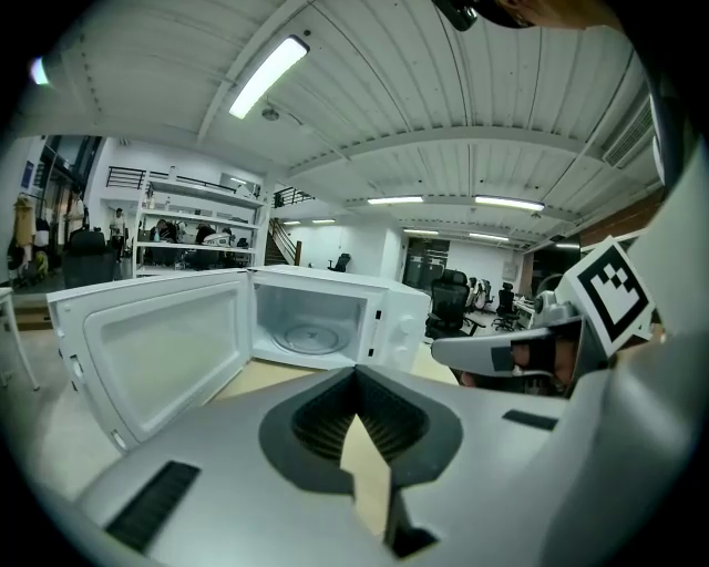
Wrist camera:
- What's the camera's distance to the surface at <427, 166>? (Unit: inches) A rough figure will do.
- 96 inches.
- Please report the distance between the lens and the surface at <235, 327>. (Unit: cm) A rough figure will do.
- 33 centimetres.
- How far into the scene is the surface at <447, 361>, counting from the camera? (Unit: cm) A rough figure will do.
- 14 centimetres.
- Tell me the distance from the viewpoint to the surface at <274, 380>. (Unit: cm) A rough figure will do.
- 35 centimetres.
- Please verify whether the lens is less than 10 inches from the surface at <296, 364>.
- No.
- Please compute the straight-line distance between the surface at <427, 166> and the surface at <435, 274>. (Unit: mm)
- 3345 millimetres.
